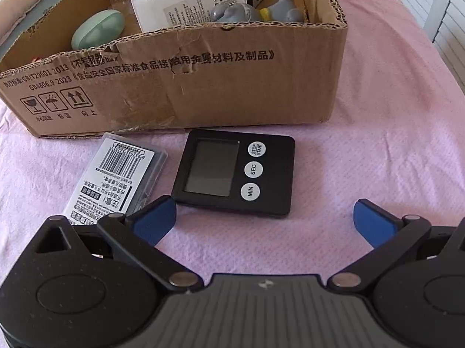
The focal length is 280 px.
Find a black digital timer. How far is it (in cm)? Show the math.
Pixel: (234, 173)
Opposite edges: (180, 164), (293, 178)
Size in pixels = √((293 - 180)² + (178 - 164)²) = 114 px
Physical size ≈ 6.8 cm
Depth = focal length × physical size / size in pixels = 280 × 6.8 / 114 = 16.7 cm
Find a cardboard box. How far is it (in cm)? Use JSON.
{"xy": [208, 82], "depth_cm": 14.2}
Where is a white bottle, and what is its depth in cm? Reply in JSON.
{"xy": [190, 1], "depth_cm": 17.2}
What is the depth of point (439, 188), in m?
0.151
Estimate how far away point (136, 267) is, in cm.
6.0
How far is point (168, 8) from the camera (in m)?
0.168
